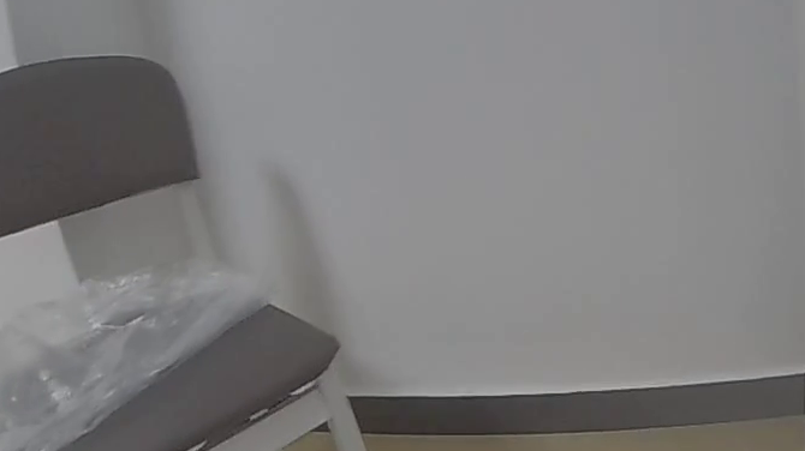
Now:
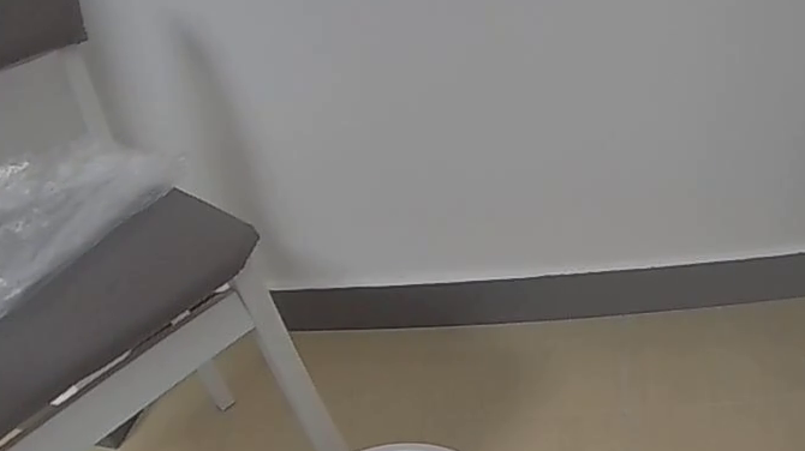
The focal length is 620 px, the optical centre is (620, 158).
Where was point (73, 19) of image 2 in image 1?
[188, 161]
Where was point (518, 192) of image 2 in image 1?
[555, 319]
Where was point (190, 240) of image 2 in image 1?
[282, 346]
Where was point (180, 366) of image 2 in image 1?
[273, 444]
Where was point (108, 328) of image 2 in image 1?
[223, 408]
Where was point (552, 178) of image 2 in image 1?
[584, 307]
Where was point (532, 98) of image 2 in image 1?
[567, 241]
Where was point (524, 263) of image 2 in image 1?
[560, 381]
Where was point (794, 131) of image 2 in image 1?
[794, 266]
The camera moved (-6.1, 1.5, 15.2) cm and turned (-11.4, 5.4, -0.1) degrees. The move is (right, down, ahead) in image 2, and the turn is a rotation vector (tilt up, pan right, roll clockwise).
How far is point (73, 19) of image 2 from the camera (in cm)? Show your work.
Match in image 1: (188, 161)
Lens distortion: too large to triangulate
Depth ≈ 57.3 cm
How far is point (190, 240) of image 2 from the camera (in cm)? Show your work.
Match in image 1: (282, 346)
Lens distortion: too large to triangulate
Depth ≈ 47.4 cm
